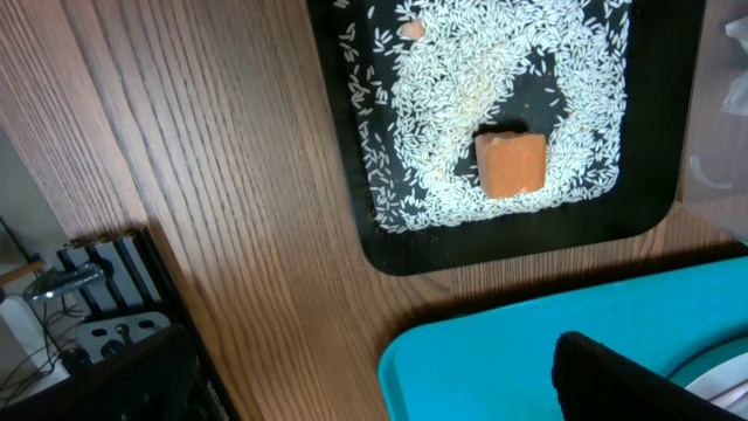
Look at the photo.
As a diptych made by cutting this image in two, which panel shows the part of the black tray near <614, 216>, left or right?
A) left
B) right
Answer: B
To move the small orange food cube near <510, 152> to the centre of the picture, should it be slid right or left?
A) right
B) left
Answer: B
If the camera pans right, does the black tray near <614, 216> leave the frame later or earlier than whatever is at the centre right now?
A) later
B) earlier
Answer: A
Which image direction, right or left, takes a centred tool away from the small orange food cube near <510, 152>?
A) right
B) left
Answer: B
